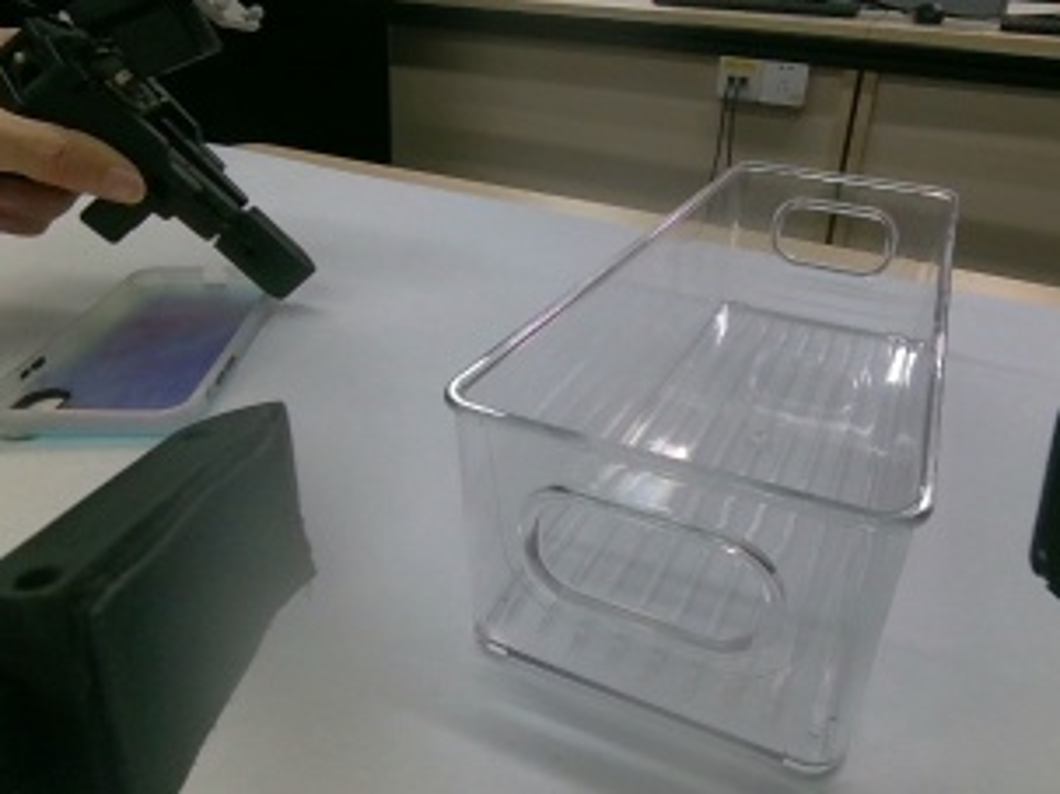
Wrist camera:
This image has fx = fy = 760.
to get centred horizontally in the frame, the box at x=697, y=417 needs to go left.
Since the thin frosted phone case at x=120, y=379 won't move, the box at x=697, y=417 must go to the left in the image to meet it.
